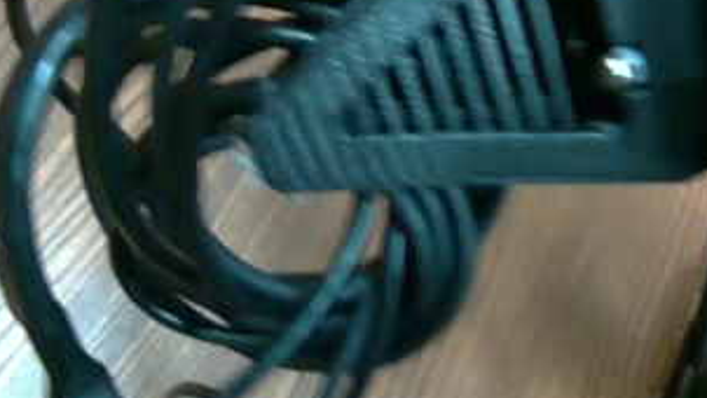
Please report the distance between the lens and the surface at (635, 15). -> 12.6 cm.
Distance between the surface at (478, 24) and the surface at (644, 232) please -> 40.1 cm.
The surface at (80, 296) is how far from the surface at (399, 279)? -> 26.5 cm.
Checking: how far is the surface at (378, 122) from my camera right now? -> 13.7 cm.
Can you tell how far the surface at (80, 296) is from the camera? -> 37.1 cm.
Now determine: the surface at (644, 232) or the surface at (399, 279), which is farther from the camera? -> The surface at (644, 232).
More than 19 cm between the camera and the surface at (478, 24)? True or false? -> False.
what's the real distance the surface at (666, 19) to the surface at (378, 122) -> 5.0 cm.
